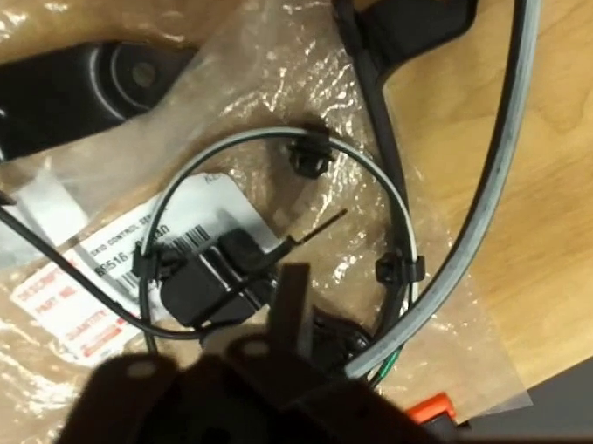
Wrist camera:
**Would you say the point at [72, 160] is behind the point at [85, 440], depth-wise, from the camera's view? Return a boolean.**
True

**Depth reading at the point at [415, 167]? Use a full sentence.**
The point at [415, 167] has a depth from the camera of 28.4 centimeters.

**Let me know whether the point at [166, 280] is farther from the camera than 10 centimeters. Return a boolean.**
True

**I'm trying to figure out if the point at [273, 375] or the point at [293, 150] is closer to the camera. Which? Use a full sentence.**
Comparing the point at [273, 375] and the point at [293, 150], the smaller distance from the camera belongs to the point at [273, 375].

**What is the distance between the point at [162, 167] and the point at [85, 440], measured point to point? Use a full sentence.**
The distance separating the point at [162, 167] and the point at [85, 440] is roughly 18.2 centimeters.

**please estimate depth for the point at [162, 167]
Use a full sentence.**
The camera sees the point at [162, 167] at a depth of 26.6 centimeters.

